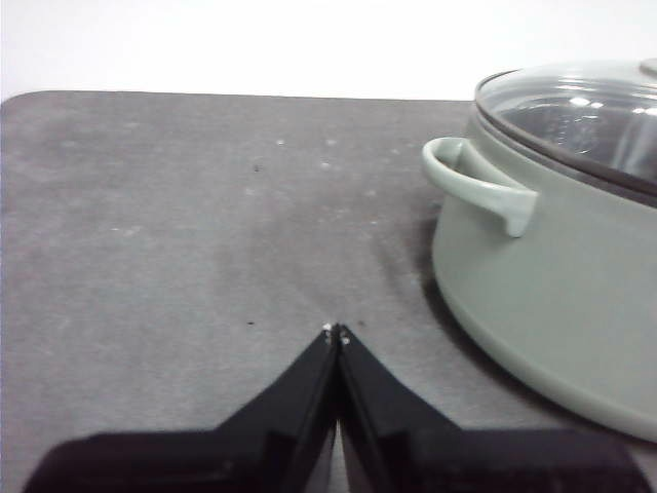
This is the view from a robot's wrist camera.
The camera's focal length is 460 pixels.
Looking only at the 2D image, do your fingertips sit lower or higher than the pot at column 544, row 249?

In the 2D image, the fingertips appear lower than the pot at column 544, row 249.

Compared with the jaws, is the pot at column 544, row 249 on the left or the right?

Easy: right.

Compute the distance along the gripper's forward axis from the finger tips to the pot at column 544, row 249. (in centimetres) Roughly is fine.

Around 9 centimeters forward.

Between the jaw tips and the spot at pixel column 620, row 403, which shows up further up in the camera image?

The jaw tips are further up in the camera image.

